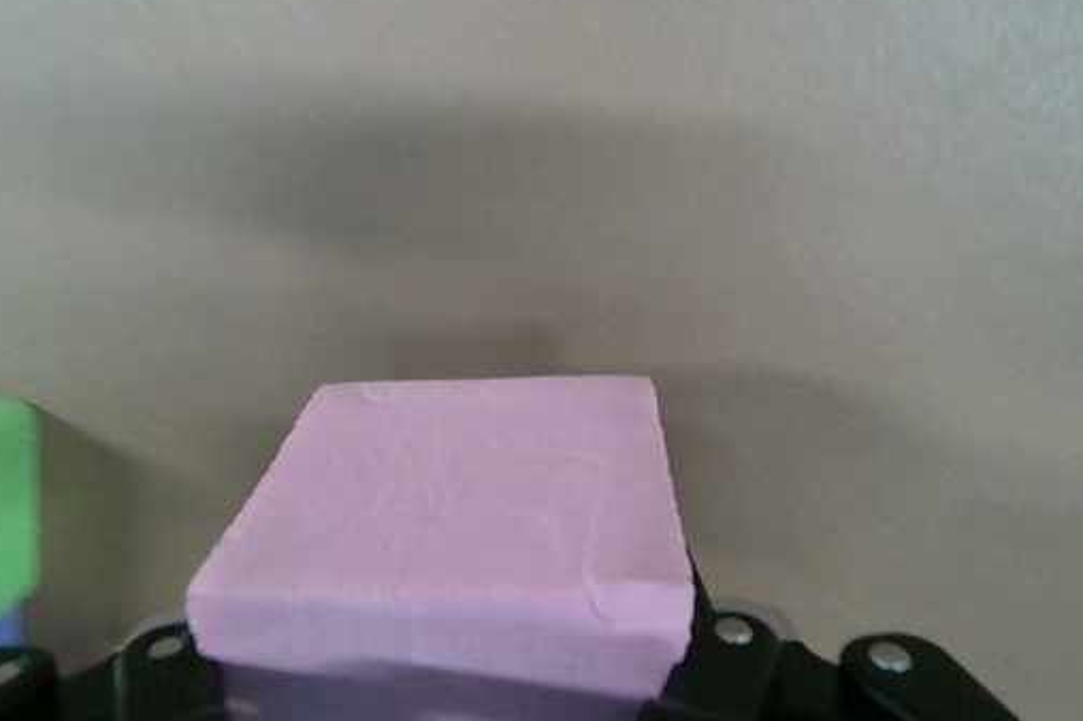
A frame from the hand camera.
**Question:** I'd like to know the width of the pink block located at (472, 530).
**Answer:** Around 6.2 centimetres, I'd say.

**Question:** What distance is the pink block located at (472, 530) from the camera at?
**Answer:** Somewhere near 11.2 centimetres.

